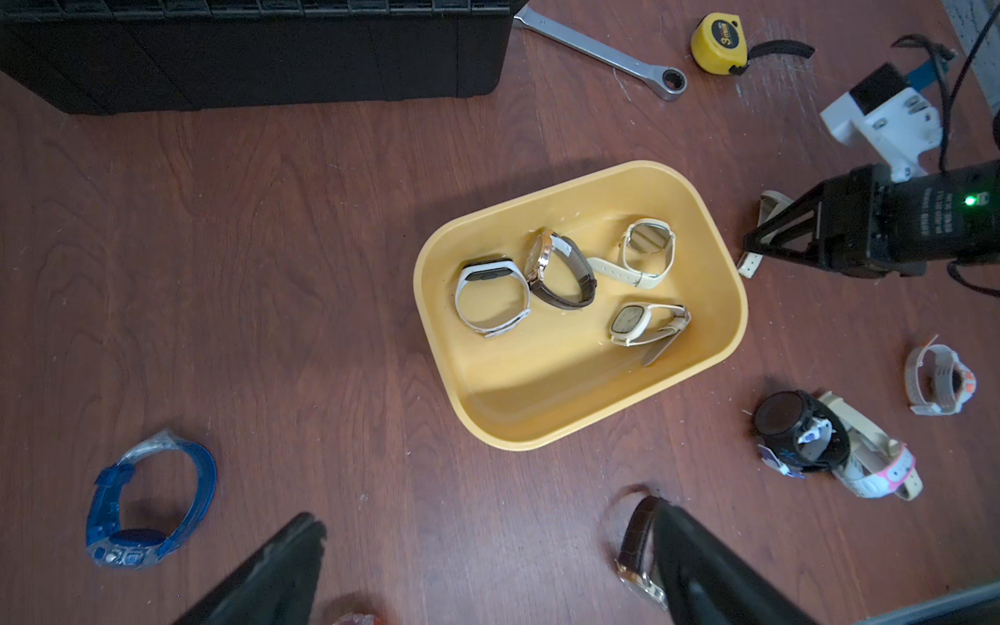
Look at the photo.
In a straight line, how far is the round white watch at x=487, y=270 from the fingertips? Answer in centimeters. Leave out the unit. -> 22.5
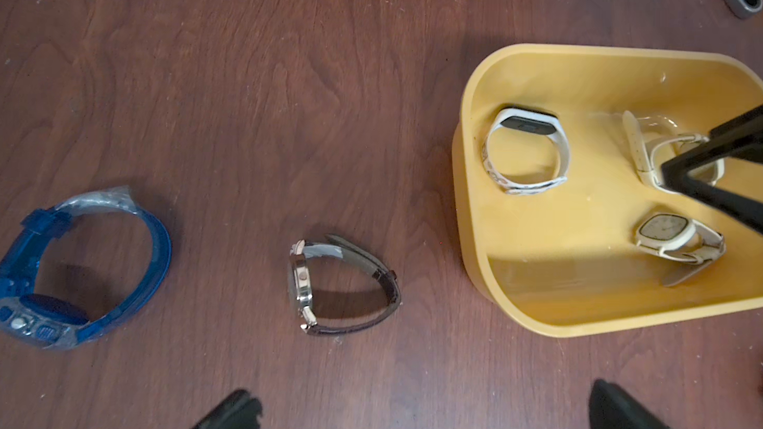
In a straight line, how far is the round white watch at x=517, y=118 from the fingertips? Answer in centimeters. Leave out the unit. -> 20.6
